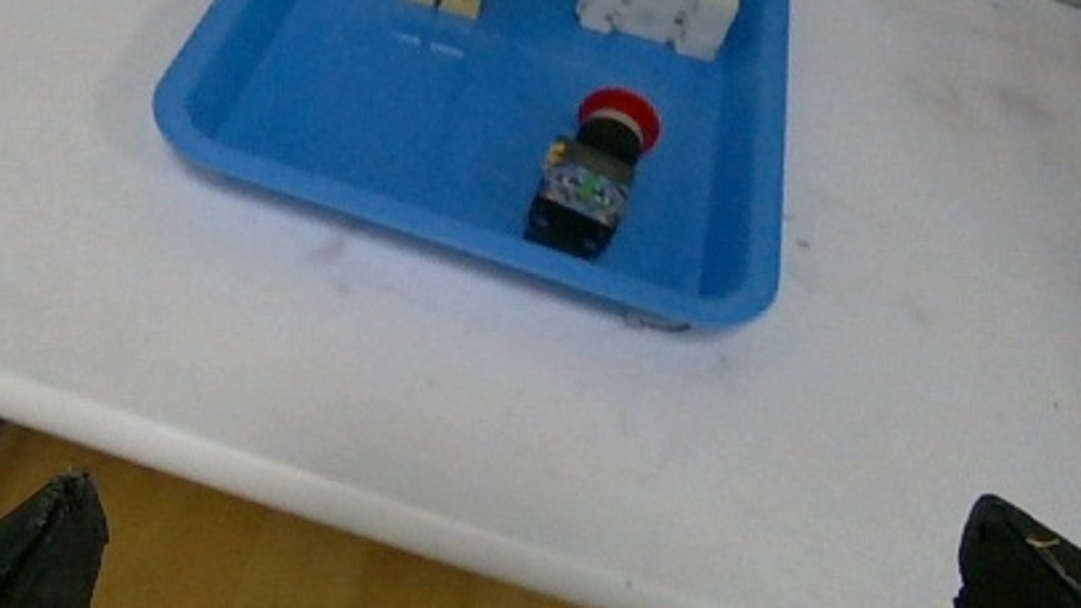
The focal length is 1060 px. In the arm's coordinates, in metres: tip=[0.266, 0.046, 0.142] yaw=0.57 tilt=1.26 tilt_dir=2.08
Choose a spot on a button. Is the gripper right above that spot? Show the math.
Button: pixel (593, 168)
Where the gripper would land: below the picture
Offset right in the picture ≈ 0.103 m
Offset up in the picture ≈ 0.271 m
Picture right, in the arm's axes = (cos(yaw), sin(yaw)) = (cos(0.57), sin(0.57)) = (0.842, 0.540)
Picture up, in the arm's axes = (-sin(yaw), cos(yaw)) = (-0.540, 0.842)
Move = offset right × picture right + offset up × picture up = 0.103 × (0.842, 0.540) + 0.271 × (-0.540, 0.842) = (-0.060, 0.284) m
Target = tip + move = (0.266, 0.046) + (-0.060, 0.284) = (0.206, 0.330) m
Length of the move = √((-0.060)² + 0.284²) = 0.290 m
Lined up (within 0.02 m)? 0.290 ≥ 0.02, so no
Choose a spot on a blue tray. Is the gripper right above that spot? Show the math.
Blue tray: pixel (343, 99)
Where the gripper would land: below the picture
Offset right in the picture ≈ 0.000 m
Offset up in the picture ≈ 0.326 m
Picture right, in the arm's axes = (cos(yaw), sin(yaw)) = (cos(0.57), sin(0.57)) = (0.842, 0.540)
Picture up, in the arm's axes = (-sin(yaw), cos(yaw)) = (-0.540, 0.842)
Move = offset right × picture right + offset up × picture up = 0.000 × (0.842, 0.540) + 0.326 × (-0.540, 0.842) = (-0.176, 0.274) m
Target = tip + move = (0.266, 0.046) + (-0.176, 0.274) = (0.090, 0.320) m
Length of the move = √((-0.176)² + 0.274²) = 0.326 m
Lined up (within 0.02 m)? 0.326 ≥ 0.02, so no
